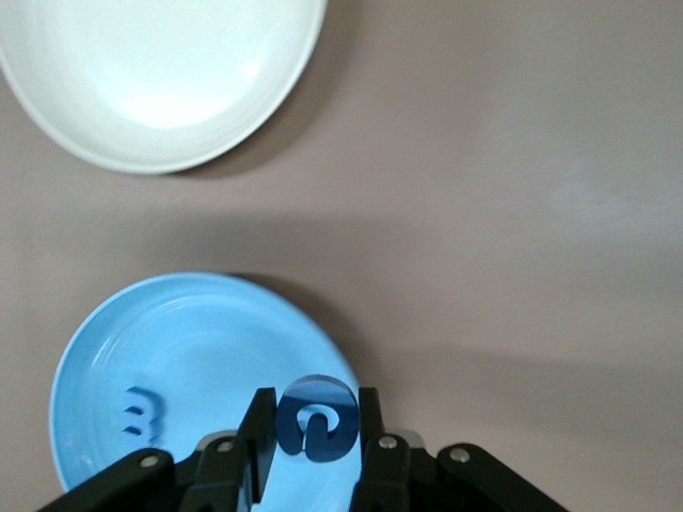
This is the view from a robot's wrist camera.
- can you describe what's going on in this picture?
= a black gripper is holding a dark blue rounded letter-like piece over a light blue plate with another blue piece on it, and a white dish sits nearby on a plain greyish-beige surface.
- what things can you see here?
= a white dish, a light blue plate, two blue letter-like pieces and a black two-fingered gripper.
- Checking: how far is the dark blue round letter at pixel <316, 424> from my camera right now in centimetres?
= 14.3
